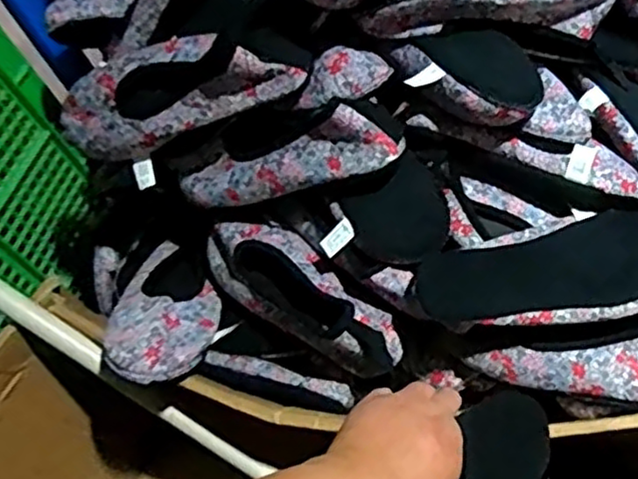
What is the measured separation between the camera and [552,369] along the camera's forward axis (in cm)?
60.3

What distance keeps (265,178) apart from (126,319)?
0.610 ft

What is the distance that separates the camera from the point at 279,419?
26.38 inches

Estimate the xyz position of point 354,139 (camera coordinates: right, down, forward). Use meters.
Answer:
(0.036, -0.088, 0.614)

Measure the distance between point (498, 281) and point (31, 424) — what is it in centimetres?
53.1

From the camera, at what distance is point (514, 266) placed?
590 millimetres

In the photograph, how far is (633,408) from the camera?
1.882ft

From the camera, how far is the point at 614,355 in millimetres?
583

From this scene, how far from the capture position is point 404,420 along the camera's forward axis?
447 mm

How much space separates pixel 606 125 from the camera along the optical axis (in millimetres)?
666

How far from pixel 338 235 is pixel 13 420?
40.9 cm

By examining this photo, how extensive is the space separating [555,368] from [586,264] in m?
0.102

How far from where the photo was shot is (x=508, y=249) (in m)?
0.603

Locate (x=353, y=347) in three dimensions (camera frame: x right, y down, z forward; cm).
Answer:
(3.5, 9.4, 61.0)

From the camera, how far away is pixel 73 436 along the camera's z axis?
0.854 metres

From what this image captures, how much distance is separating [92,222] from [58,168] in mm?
92

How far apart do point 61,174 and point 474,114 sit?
574mm

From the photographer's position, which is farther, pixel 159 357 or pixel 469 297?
pixel 159 357

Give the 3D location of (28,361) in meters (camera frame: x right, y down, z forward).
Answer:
(-0.281, 0.125, 0.804)
